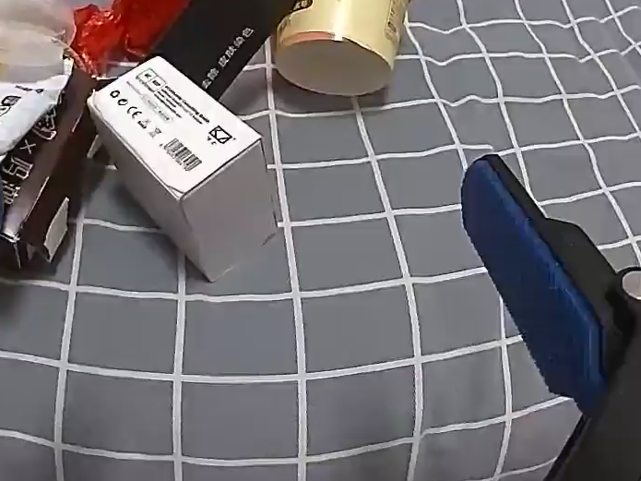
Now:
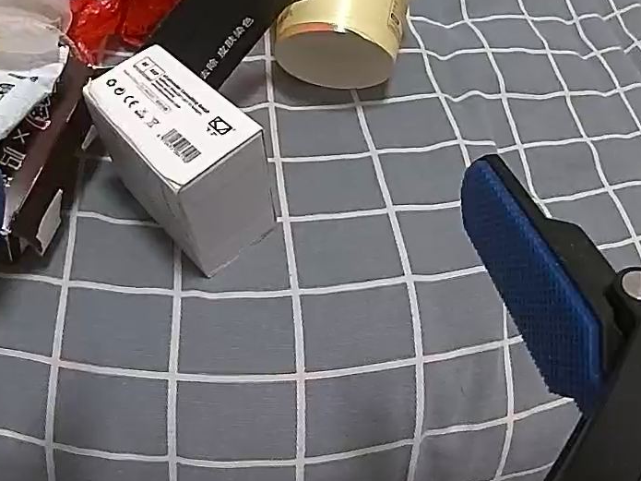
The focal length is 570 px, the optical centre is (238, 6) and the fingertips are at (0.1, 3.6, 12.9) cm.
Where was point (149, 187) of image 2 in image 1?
[153, 195]
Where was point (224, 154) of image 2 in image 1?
[224, 162]
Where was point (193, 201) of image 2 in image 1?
[195, 208]
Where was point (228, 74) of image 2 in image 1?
[229, 83]
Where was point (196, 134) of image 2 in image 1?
[197, 143]
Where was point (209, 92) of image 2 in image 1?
[210, 102]
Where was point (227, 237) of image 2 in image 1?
[229, 243]
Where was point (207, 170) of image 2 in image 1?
[208, 178]
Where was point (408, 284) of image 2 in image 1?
[406, 286]
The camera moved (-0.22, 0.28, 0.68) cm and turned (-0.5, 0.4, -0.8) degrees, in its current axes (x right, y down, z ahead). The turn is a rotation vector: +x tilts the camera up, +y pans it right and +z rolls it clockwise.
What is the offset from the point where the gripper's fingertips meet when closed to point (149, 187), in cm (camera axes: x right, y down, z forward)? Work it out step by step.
Same point in image 1: (153, 195)
Lens distortion: small
With the camera's turn undone = (153, 195) rotated by (0.5, -0.4, 0.8) degrees = (147, 188)
Disparity in x = 147 - 149 = -2 px, too small to triangulate
Depth ≈ 20.8 cm
Right of the camera ≈ -3.4 cm
Down from the camera ≈ 6.9 cm
Offset = (right, down, depth) - fingertips = (-3.4, 6.9, 20.8) - (0.1, 3.6, 12.9) = (-3.5, 3.3, 7.9) cm
Would the fingertips close on that exact spot? no
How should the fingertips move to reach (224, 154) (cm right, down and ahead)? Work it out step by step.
Same point in image 1: (224, 162)
Lens distortion: small
With the camera's turn undone = (224, 162) rotated by (0.5, -0.4, 0.8) degrees = (218, 156)
Disparity in x = 218 - 224 = -6 px, too small to triangulate
Depth ≈ 19.1 cm
Right of the camera = (x - centre x) · depth / focal length = (224 - 238) · 19.1 / 570 = -0.5 cm
Down from the camera = (y - centre y) · depth / focal length = (154 - 6) · 19.1 / 570 = 5.0 cm
Offset = (right, down, depth) - fingertips = (-0.5, 5.0, 19.1) - (0.1, 3.6, 12.9) = (-0.6, 1.4, 6.2) cm
Would the fingertips close on that exact spot? no
